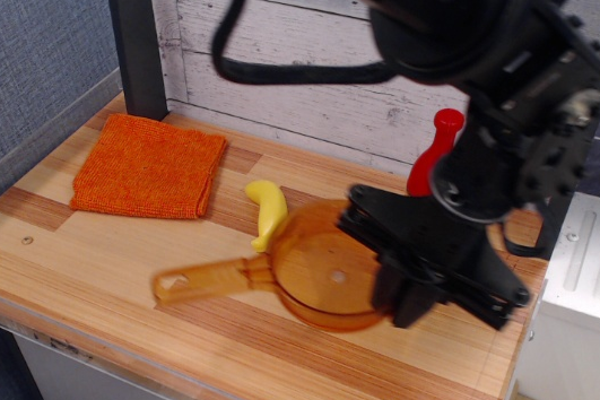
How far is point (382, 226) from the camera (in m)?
0.365
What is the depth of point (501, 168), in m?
0.272
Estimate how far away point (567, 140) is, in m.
0.254
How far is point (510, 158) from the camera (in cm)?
26.9
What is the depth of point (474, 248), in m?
0.344
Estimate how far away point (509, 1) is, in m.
0.178
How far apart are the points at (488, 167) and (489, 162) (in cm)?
0.3
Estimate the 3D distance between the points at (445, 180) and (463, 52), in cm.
12.2
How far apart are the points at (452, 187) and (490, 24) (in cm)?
12.8
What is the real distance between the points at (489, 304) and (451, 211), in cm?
7.6
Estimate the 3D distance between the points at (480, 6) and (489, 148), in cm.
10.2
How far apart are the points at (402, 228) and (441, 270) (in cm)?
3.3
